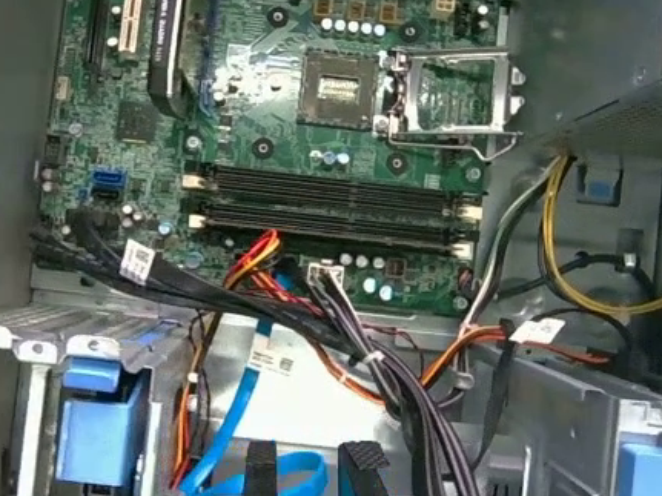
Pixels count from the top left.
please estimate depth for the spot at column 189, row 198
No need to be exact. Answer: Approx. 32 cm
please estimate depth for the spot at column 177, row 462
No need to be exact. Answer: Approx. 27 cm
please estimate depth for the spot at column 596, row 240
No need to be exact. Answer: Approx. 36 cm
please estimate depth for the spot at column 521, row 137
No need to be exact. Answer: Approx. 32 cm
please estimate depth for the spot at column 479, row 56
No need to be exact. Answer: Approx. 33 cm
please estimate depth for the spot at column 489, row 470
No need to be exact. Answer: Approx. 28 cm
